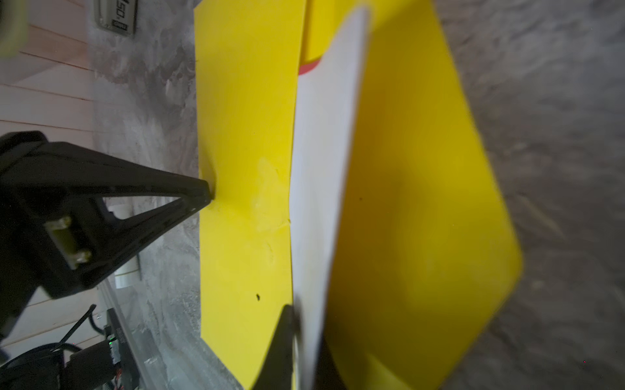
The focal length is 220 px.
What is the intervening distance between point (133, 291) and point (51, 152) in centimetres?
28.9

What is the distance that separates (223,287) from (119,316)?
1.379ft

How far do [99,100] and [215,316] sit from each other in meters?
0.473

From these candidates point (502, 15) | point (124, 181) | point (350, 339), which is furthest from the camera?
point (124, 181)

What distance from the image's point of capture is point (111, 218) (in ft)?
0.454

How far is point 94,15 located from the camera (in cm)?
22.8

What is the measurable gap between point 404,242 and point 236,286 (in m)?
0.101

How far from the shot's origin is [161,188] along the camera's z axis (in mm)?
122

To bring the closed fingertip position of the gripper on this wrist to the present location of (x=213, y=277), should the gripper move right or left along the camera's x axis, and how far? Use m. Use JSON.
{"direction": "left", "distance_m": 0.057}

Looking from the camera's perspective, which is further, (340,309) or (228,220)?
(228,220)

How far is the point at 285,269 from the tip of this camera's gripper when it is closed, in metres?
0.018

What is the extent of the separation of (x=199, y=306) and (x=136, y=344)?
0.255 meters

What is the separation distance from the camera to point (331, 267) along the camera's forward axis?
84 millimetres

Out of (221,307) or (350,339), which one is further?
(221,307)

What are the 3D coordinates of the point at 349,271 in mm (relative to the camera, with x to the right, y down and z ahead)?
(19, 27, 79)

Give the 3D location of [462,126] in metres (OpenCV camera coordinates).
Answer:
(0.043, -0.016, 0.057)

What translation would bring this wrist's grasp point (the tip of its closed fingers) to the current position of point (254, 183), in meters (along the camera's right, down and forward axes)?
(-0.021, -0.054, 0.019)

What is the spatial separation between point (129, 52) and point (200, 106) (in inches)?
7.80

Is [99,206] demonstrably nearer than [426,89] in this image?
No

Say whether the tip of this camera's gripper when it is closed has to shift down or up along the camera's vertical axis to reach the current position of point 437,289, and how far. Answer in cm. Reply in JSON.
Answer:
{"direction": "up", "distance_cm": 2.4}

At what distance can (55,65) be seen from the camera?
0.493 meters

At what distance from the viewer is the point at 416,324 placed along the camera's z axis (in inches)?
2.60

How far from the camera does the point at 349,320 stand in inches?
3.14

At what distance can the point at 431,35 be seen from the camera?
2.36 inches

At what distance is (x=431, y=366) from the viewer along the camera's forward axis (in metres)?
0.065

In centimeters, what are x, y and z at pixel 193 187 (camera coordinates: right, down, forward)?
(-6.3, -0.2, 13.2)

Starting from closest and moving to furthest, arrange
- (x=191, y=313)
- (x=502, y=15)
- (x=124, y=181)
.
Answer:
(x=502, y=15)
(x=124, y=181)
(x=191, y=313)
